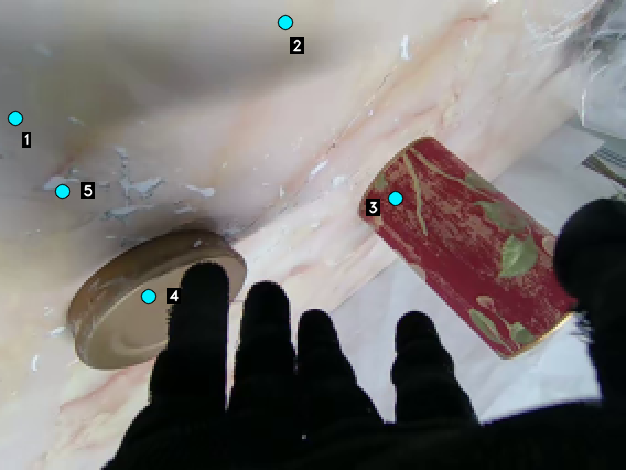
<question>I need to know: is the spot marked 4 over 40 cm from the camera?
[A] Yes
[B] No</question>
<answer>[B]</answer>
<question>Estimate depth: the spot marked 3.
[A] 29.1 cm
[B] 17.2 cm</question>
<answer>[A]</answer>
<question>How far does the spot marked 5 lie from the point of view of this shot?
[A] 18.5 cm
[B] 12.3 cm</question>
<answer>[B]</answer>
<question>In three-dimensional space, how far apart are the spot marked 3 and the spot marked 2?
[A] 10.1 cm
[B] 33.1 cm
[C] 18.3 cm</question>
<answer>[C]</answer>
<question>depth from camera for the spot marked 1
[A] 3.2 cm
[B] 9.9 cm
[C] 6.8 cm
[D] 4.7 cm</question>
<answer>[B]</answer>
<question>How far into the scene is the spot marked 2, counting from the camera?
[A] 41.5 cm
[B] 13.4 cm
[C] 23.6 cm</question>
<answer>[B]</answer>
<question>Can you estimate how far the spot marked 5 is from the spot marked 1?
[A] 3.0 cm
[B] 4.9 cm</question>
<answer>[A]</answer>
